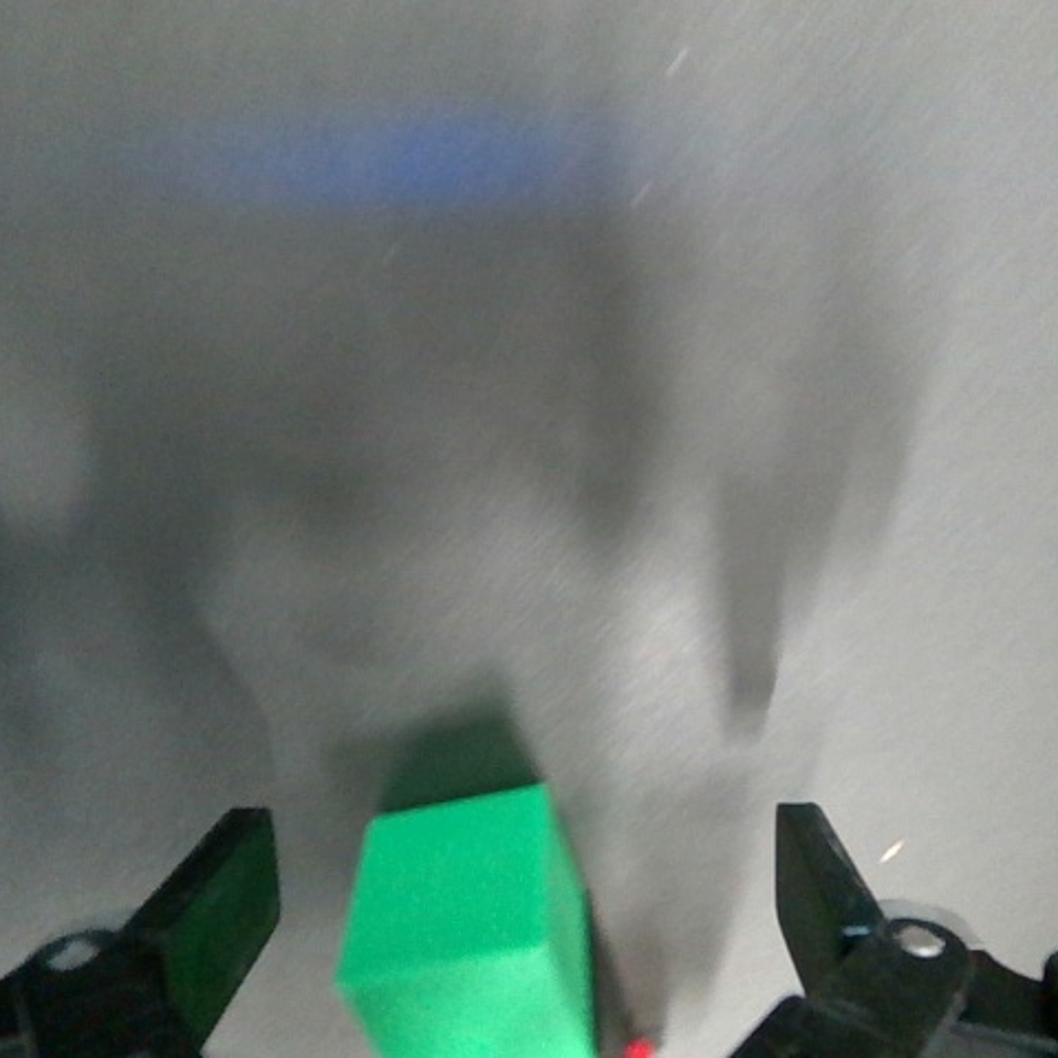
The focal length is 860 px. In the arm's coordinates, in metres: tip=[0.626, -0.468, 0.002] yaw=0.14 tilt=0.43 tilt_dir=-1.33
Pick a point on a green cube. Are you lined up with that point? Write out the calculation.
Green cube: at (466, 957)
Going straight down, the gripper lands at: (528, 861)
Offset right in the picture ≈ -0.009 m
Offset up in the picture ≈ 0.015 m (measured parallel to the ground, though from here the point appears below the landing spot)
Picture right, in the arm's axes = (cos(yaw), sin(yaw)) = (cos(0.14), sin(0.14)) = (0.990, 0.140)
Picture up, in the arm's axes = (-sin(yaw), cos(yaw)) = (-0.140, 0.990)
Move = offset right × picture right + offset up × picture up = -0.009 × (0.990, 0.140) + 0.015 × (-0.140, 0.990) = (-0.011, 0.014) m
New position = tip + move = (0.626, -0.468) + (-0.011, 0.014) = (0.615, -0.454) m
Distance to move = √((-0.011)² + 0.014²) = 0.018 m
Lined up (within 0.02 m)? 0.018 < 0.02, so yes
